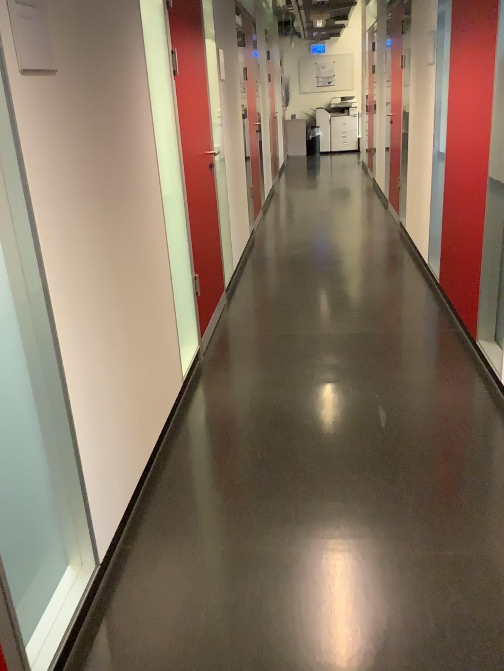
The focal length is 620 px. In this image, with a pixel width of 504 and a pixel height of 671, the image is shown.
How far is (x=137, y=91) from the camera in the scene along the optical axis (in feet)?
7.72

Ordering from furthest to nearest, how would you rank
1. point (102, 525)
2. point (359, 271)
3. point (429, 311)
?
point (359, 271)
point (429, 311)
point (102, 525)

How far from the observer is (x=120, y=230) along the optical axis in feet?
7.00

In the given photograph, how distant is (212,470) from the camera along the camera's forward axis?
249 cm

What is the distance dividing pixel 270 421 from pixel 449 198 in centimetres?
188

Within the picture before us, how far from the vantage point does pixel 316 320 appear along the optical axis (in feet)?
13.1

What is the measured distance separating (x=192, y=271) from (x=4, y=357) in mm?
2076

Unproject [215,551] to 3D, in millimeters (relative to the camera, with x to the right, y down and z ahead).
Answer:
(-120, 710, 2045)

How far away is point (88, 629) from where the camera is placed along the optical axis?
5.84 ft

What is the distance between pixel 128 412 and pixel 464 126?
2.46 meters

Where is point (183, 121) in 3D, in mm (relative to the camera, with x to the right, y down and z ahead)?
(-369, -1162, 3297)

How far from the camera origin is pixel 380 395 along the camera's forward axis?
9.80 ft

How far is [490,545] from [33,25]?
1.99m

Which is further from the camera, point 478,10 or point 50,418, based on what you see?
point 478,10

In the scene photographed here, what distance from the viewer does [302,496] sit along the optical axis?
2.29m

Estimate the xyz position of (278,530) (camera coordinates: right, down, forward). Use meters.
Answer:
(0.09, 0.67, 2.12)

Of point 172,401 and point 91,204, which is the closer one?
point 91,204

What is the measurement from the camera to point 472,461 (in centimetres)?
242

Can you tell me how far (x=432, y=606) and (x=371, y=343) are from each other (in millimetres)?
1951

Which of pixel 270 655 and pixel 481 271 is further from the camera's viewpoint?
pixel 481 271

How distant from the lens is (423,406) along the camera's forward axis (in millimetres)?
2852

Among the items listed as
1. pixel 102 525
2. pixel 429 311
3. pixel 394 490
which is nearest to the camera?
pixel 102 525

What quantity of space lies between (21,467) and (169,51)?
216 centimetres
